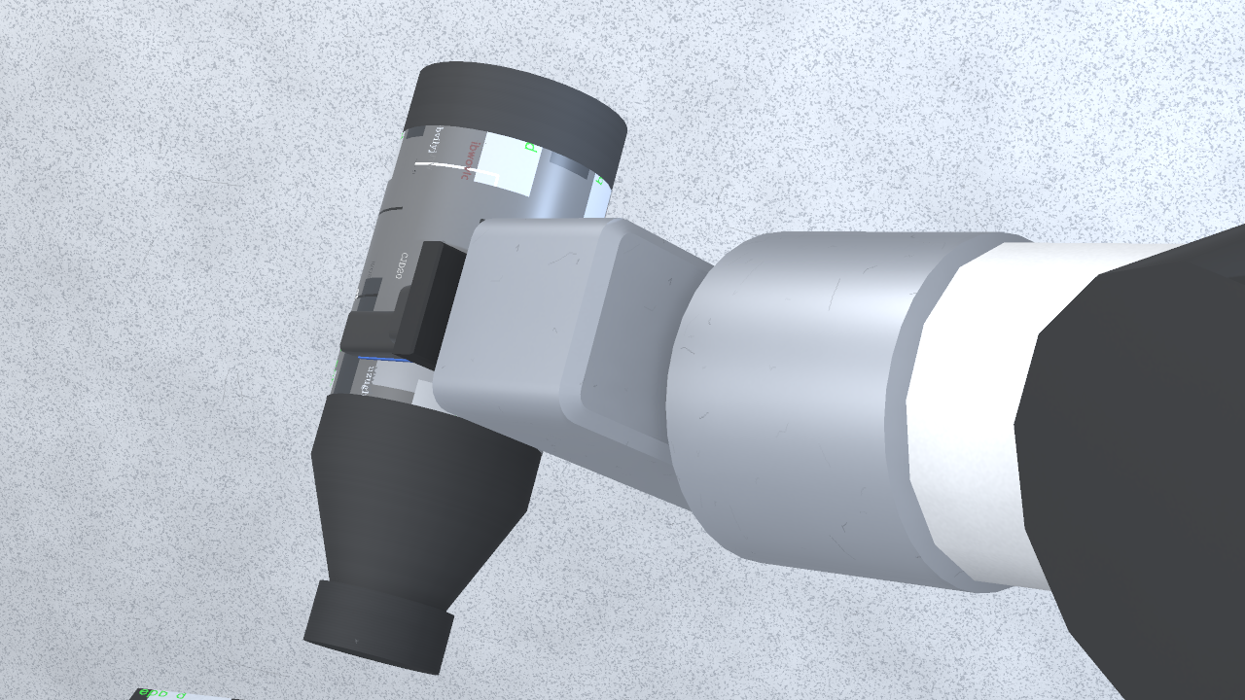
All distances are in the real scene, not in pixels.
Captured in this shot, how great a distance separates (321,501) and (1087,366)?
0.669ft

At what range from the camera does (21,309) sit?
114.5 cm

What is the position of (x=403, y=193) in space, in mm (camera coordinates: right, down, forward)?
(-47, -34, 489)

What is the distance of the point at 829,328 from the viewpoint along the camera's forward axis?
385mm

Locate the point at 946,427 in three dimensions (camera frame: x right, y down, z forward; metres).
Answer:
(0.052, 0.012, 0.366)

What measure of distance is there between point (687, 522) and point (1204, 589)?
0.752 metres

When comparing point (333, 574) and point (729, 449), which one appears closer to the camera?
point (729, 449)

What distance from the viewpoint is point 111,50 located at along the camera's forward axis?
3.493 feet

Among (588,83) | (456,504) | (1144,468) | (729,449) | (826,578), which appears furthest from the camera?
(826,578)

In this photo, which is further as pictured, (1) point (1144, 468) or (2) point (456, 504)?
(2) point (456, 504)

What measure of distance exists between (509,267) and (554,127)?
78 millimetres

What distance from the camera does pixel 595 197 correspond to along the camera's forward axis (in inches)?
19.50

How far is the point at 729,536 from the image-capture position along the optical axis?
0.412m

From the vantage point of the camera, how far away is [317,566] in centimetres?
115.4

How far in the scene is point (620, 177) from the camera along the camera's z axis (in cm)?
101.0

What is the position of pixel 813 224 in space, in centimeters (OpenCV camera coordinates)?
(8.3, -5.5, 99.0)

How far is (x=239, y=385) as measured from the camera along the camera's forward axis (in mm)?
1122

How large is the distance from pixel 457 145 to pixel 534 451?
0.068 m

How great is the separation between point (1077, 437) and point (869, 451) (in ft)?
0.150

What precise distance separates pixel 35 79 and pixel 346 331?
660 mm

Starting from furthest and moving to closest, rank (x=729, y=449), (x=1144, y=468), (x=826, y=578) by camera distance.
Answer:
(x=826, y=578) → (x=729, y=449) → (x=1144, y=468)

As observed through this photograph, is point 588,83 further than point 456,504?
Yes

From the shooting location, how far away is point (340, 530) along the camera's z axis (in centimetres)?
47.8
